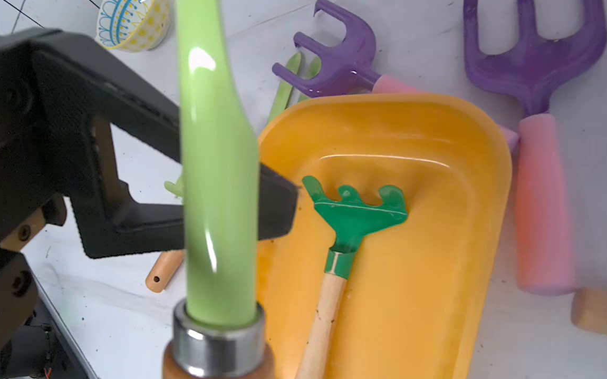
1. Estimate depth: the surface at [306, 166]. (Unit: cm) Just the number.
33.4
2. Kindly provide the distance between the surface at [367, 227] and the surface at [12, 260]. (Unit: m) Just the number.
0.250
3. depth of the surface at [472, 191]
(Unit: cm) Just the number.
28.0
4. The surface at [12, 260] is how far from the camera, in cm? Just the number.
8.3
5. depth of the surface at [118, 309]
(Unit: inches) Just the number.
15.0
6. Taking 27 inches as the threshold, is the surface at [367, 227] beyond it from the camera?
Nope
